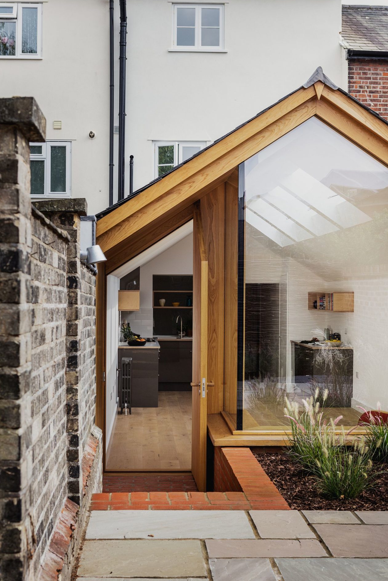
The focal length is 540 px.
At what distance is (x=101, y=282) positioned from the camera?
5.21 m

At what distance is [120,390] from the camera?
966 centimetres

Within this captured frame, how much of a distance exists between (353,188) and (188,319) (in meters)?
7.94

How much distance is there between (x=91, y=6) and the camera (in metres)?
9.49

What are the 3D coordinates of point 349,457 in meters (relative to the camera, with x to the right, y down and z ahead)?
(1.09, 1.17, 3.78)

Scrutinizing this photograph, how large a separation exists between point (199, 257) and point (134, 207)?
3.82 ft

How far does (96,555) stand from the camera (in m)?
2.77

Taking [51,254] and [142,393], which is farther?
[142,393]

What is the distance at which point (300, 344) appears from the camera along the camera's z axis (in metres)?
4.96

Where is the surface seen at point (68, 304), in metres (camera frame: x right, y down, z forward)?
(-0.66, 0.07, 2.84)

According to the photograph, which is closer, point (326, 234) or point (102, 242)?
point (102, 242)

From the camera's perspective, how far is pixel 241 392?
15.8 ft

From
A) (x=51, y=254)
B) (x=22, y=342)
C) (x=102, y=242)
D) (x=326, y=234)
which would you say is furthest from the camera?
(x=326, y=234)

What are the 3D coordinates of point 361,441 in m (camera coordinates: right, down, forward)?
(1.25, 1.13, 4.02)

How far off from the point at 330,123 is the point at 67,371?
325cm

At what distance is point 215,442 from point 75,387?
210cm

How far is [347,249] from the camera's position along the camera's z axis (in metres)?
5.02

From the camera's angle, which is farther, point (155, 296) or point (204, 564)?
point (155, 296)

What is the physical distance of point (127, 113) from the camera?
955 centimetres

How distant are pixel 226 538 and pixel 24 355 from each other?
6.33 ft

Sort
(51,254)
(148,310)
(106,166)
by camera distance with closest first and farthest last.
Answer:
(51,254)
(106,166)
(148,310)

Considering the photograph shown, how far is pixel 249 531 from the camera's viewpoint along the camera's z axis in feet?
10.1

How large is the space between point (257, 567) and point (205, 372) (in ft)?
8.11
